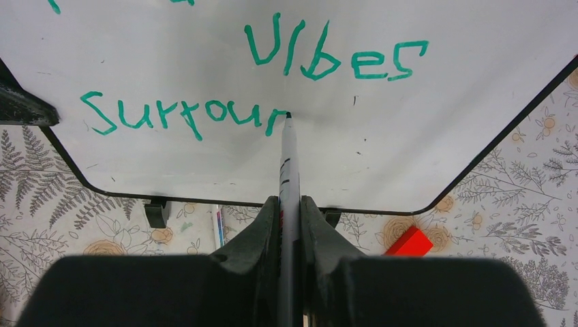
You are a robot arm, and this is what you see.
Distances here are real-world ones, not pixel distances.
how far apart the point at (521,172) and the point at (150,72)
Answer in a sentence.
The real-world distance between the point at (521,172) and the point at (150,72) is approximately 36.9 centimeters.
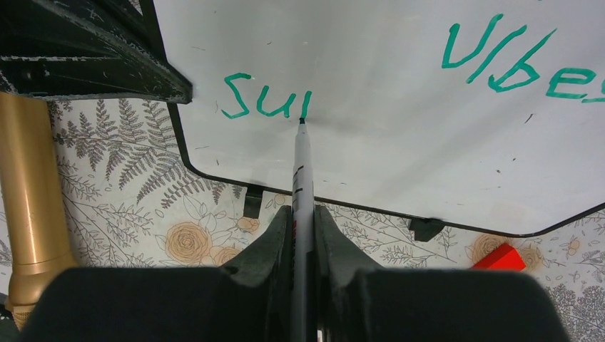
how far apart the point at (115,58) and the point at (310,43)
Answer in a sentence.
The real-world distance between the point at (115,58) and the point at (310,43) is approximately 9.2 centimeters.
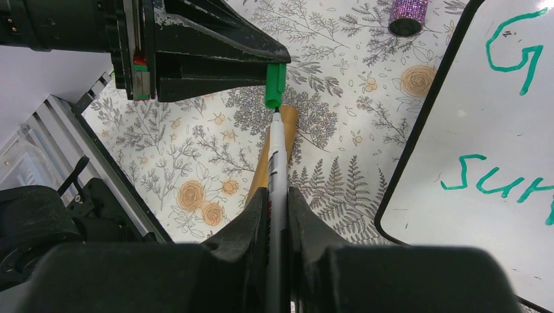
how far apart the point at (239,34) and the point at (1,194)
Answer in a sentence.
The real-world distance between the point at (239,34) and the point at (1,194) is approximately 26.9 centimeters.
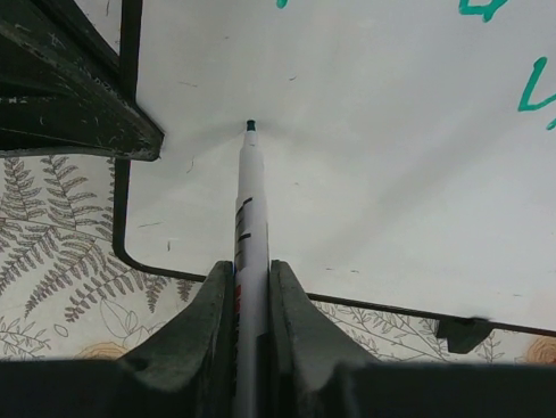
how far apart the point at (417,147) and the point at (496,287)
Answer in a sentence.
The real-world distance between the point at (417,147) and the point at (496,287) is approximately 11.8 centimeters.
